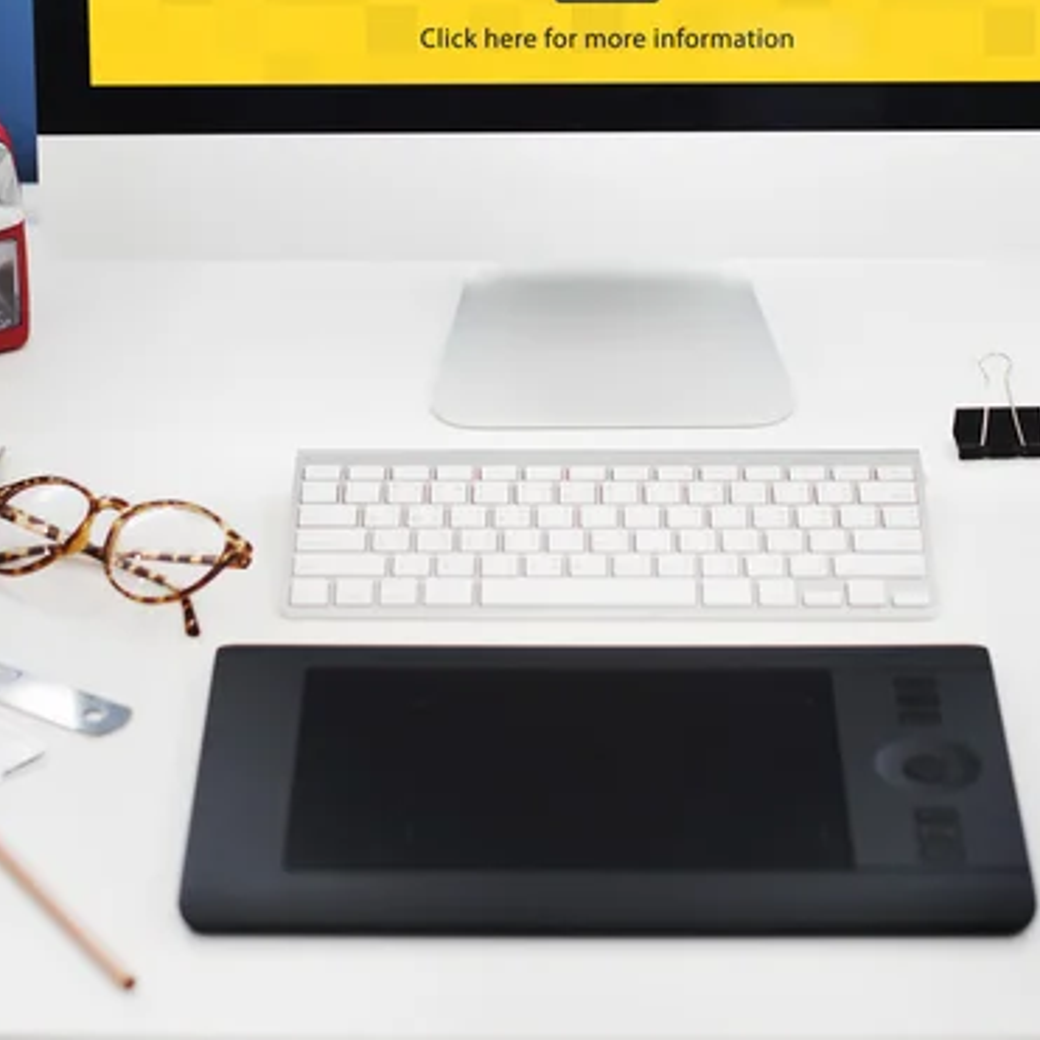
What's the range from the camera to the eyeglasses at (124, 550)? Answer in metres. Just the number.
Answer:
1.579
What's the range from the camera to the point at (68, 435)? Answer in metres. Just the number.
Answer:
1.704
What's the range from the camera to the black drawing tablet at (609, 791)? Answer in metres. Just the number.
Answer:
1.375
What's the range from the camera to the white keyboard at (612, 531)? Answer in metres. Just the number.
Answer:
1.557
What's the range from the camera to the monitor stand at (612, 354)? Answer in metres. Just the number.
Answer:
1.763
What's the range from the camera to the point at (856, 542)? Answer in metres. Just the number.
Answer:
1.549
